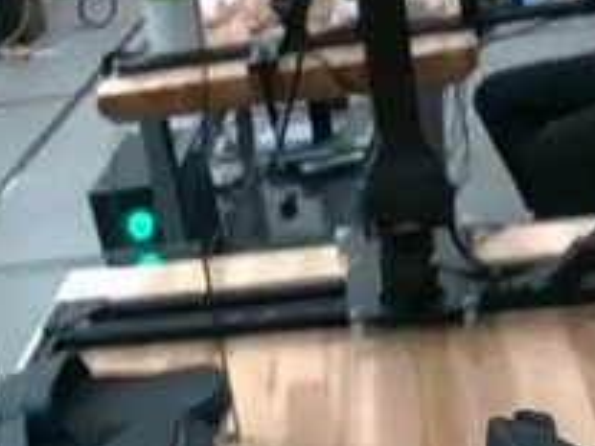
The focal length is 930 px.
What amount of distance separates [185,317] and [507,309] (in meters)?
0.33

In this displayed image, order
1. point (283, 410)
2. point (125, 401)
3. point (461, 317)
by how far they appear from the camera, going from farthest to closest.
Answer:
1. point (461, 317)
2. point (283, 410)
3. point (125, 401)

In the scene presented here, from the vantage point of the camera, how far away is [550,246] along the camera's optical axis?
100.6 cm

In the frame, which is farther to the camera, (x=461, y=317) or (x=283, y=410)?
(x=461, y=317)

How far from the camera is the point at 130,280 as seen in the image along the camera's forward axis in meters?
1.06

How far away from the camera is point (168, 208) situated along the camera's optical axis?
2.16 meters

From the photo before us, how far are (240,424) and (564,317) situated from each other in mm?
325

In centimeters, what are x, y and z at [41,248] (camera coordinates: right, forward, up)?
(-98.1, 353.6, -10.2)

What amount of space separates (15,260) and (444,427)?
9.665 ft

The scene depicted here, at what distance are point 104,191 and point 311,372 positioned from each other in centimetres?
169.4

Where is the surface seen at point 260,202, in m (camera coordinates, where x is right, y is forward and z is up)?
(-0.113, 2.746, 0.055)

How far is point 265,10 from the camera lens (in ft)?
7.29

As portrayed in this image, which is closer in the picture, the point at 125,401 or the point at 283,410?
the point at 125,401

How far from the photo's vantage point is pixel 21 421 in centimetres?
65.1

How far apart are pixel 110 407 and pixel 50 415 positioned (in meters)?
0.05

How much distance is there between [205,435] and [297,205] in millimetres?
2128

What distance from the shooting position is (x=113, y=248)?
251.7 centimetres

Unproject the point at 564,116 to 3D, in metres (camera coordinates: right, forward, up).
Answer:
(0.648, 2.320, 0.255)

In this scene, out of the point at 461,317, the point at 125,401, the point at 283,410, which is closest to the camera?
the point at 125,401

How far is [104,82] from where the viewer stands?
6.567 ft

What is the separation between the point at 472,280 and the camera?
3.014ft

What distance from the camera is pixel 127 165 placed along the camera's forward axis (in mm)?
2592
